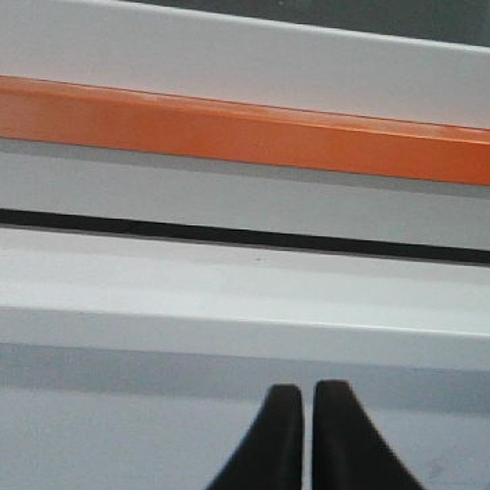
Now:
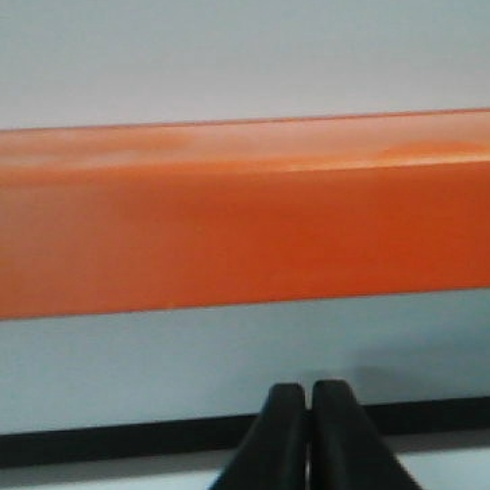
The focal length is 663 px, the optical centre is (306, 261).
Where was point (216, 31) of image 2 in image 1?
[296, 71]
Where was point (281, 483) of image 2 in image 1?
on the gripper
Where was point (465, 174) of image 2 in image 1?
[378, 135]
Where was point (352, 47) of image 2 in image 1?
[345, 84]
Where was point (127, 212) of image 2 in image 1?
[259, 129]
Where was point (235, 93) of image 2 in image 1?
[298, 95]
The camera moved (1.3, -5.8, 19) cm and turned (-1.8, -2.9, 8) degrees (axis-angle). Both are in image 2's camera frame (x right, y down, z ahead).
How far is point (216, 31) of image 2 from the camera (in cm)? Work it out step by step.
Match in image 1: (296, 71)
Lens distortion: small
With the camera's turn undone = (296, 71) rotated by (1.8, 2.9, -8) degrees = (301, 49)
Shift in x = 301 - 216 = 85 px
Pixels from centre = 301 - 306 = -5 px
Depth = (focal length * move right - pixels from centre * move ahead) / shift = (663 * 1.3 - (-5) * 19) / 85 = (861.9 - (-95)) / 85 = 956.9 / 85 = 11.3 cm
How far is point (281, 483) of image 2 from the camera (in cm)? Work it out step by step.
Match in image 1: it moves with the camera, so can't triangulate
Depth by eye: about 8.2 cm
